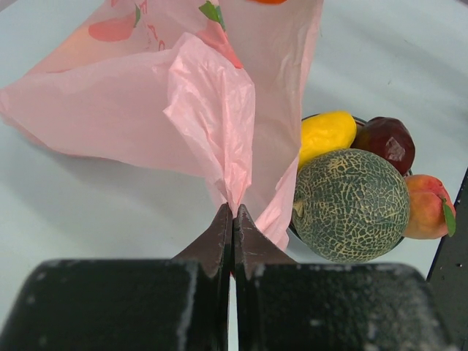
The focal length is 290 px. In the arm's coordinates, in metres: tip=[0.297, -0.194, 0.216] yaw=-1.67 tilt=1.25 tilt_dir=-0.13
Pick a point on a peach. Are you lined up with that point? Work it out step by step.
Peach: at (428, 193)
Spot straight below the gripper: (232, 211)
Gap right in the image: about 0.226 m
Gap up in the image: about 0.057 m
Image right, in the arm's axes = (cos(yaw), sin(yaw)) = (cos(-1.67), sin(-1.67)) = (-0.099, -0.995)
Image up, in the arm's axes = (-sin(yaw), cos(yaw)) = (0.995, -0.099)
Move = gap right * image right + gap up * image up = 0.226 * (-0.099, -0.995) + 0.057 * (0.995, -0.099) = (0.034, -0.231) m
New position = tip + move = (0.297, -0.194) + (0.034, -0.231) = (0.331, -0.425) m
Distance to move = sqrt(0.034^2 + (-0.231)^2) = 0.233 m
Lined up (within 0.02 m)? 0.233 >= 0.02, so no
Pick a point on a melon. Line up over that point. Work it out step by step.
Melon: at (352, 210)
Spot straight below the gripper: (232, 211)
Gap right in the image: about 0.114 m
Gap up in the image: about 0.026 m
Image right, in the arm's axes = (cos(yaw), sin(yaw)) = (cos(-1.67), sin(-1.67)) = (-0.099, -0.995)
Image up, in the arm's axes = (-sin(yaw), cos(yaw)) = (0.995, -0.099)
Move = gap right * image right + gap up * image up = 0.114 * (-0.099, -0.995) + 0.026 * (0.995, -0.099) = (0.015, -0.116) m
New position = tip + move = (0.297, -0.194) + (0.015, -0.116) = (0.312, -0.310) m
Distance to move = sqrt(0.015^2 + (-0.116)^2) = 0.117 m
Lined up before moving (within 0.02 m)? 0.117 >= 0.02, so no
